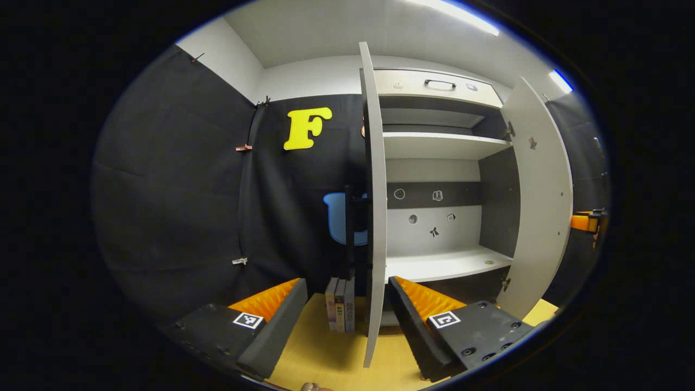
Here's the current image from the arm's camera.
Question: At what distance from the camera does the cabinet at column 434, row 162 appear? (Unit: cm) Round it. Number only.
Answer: 66

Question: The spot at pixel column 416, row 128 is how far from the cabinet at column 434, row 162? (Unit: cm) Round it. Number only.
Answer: 19

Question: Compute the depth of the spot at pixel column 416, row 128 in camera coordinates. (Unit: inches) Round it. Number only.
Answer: 27

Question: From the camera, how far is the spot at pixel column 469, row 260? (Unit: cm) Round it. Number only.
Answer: 47

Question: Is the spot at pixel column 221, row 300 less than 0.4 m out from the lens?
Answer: No.

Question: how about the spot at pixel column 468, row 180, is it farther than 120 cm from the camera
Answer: No.

